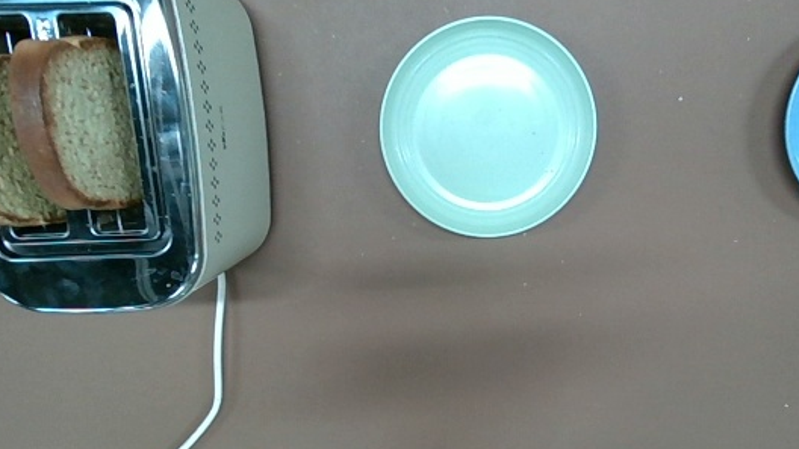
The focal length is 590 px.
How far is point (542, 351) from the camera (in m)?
0.614
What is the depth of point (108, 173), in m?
0.375
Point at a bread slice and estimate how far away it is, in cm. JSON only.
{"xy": [68, 91], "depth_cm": 34.5}
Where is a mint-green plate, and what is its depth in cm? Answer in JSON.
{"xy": [489, 109], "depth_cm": 55.2}
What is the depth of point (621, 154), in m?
0.573
